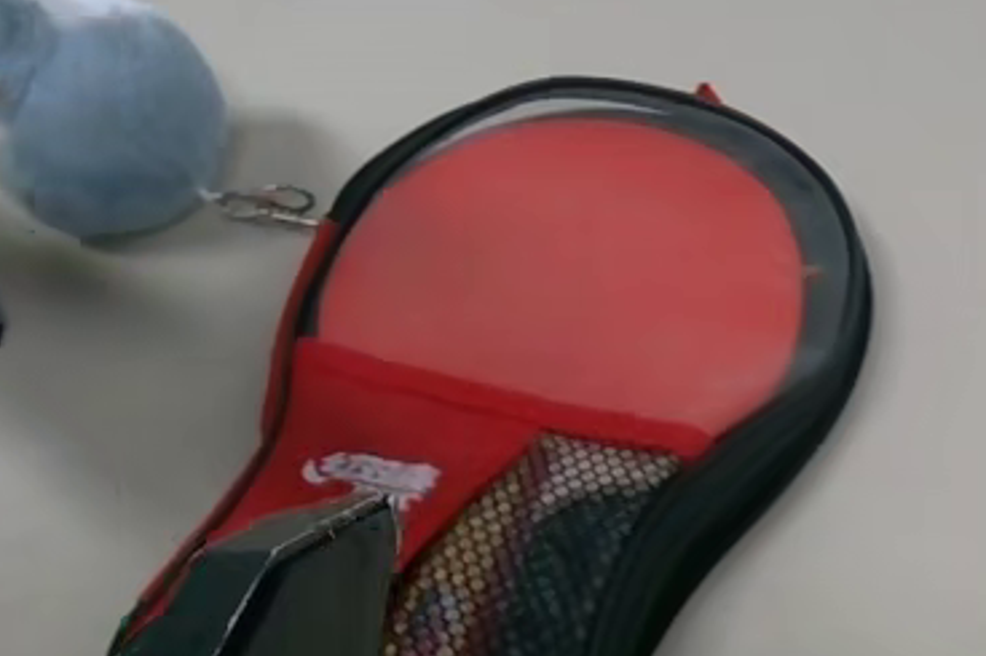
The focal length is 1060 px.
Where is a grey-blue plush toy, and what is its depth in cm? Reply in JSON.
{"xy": [89, 100], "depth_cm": 31.6}
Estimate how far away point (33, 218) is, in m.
0.352
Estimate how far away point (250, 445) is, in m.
0.296
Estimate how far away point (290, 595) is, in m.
0.076
